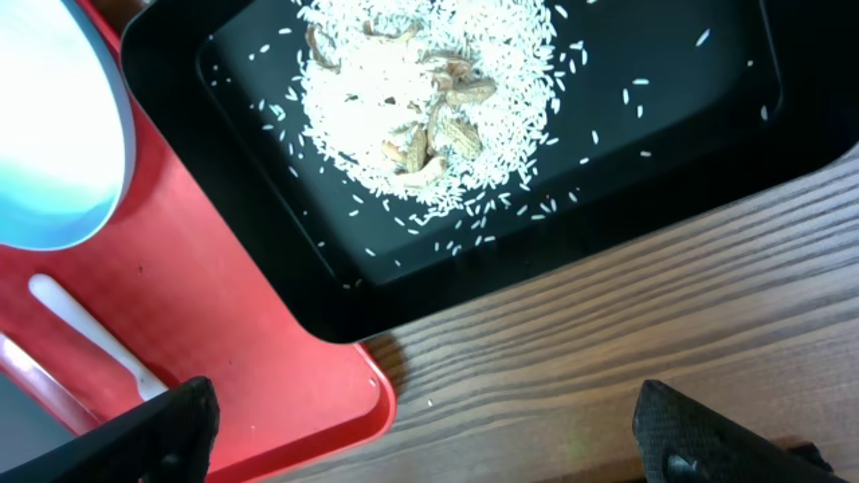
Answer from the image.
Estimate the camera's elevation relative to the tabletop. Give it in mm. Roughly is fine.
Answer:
228 millimetres
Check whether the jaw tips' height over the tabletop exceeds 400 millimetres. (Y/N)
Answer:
N
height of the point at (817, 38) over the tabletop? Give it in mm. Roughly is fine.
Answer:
19 millimetres
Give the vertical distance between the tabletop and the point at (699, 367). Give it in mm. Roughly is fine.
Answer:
0 millimetres
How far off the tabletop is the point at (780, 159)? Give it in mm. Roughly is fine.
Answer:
20 millimetres
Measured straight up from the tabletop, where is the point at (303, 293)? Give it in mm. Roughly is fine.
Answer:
29 millimetres
